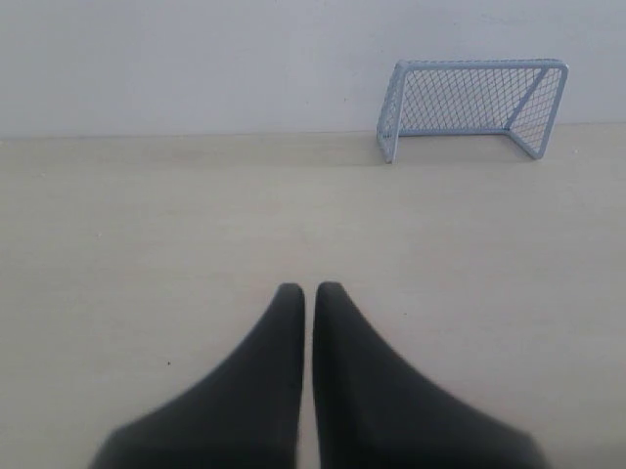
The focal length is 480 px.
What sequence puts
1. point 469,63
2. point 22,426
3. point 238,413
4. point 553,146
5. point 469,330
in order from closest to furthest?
point 238,413 → point 22,426 → point 469,330 → point 469,63 → point 553,146

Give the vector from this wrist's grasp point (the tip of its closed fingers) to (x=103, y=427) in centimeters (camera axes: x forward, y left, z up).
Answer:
(17.9, 12.9, -10.0)

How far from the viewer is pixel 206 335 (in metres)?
0.363

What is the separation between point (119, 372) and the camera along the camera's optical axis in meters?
0.334

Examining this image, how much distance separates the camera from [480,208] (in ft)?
1.713

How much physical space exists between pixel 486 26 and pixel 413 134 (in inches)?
6.42

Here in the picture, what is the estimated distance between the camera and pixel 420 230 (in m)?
0.486

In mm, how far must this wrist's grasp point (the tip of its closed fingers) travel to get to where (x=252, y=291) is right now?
291

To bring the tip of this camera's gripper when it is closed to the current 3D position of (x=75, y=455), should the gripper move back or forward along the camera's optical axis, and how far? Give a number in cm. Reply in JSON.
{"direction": "forward", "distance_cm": 16.4}

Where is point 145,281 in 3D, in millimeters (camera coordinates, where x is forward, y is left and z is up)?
(413, 142, -59)

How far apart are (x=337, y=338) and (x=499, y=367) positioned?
0.977 feet

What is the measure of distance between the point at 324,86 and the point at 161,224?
300 millimetres

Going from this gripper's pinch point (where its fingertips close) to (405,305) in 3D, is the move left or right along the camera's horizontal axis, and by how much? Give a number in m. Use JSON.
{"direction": "right", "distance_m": 0.075}

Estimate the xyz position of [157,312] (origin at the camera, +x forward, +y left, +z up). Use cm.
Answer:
(38.3, 12.1, -7.9)

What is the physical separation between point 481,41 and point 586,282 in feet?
1.186

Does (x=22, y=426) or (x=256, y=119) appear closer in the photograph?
(x=22, y=426)

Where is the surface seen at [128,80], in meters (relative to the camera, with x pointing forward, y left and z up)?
(0.626, 0.235, 0.171)

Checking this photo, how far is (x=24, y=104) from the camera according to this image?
63.2 cm

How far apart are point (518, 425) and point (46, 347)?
0.326 metres

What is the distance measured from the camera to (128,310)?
0.384 metres

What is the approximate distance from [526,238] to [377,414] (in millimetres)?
461

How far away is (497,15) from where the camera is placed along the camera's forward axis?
622 millimetres

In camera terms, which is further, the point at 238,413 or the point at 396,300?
the point at 396,300

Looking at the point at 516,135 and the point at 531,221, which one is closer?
the point at 531,221

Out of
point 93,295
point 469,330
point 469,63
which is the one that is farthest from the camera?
point 469,63

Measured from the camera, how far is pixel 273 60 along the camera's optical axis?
628 mm

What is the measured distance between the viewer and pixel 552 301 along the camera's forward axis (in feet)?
1.312
